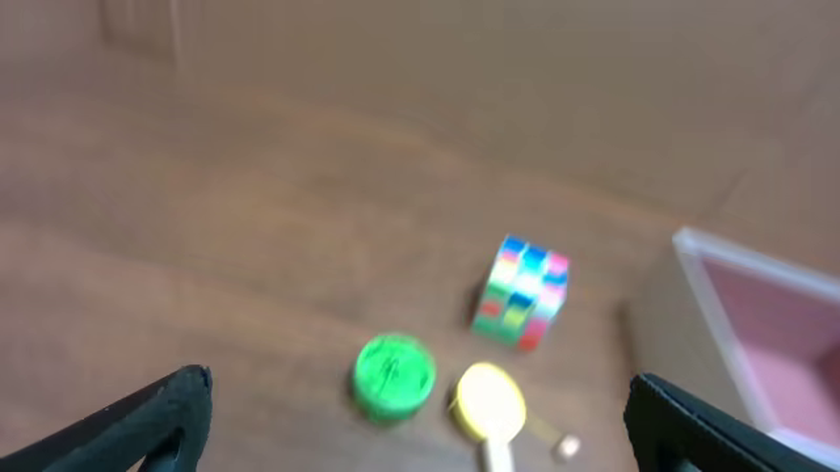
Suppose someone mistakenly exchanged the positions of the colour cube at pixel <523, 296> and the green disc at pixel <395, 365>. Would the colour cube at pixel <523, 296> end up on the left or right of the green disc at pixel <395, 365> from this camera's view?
left
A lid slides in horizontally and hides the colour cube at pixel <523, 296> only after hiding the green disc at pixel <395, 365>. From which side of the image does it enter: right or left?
left
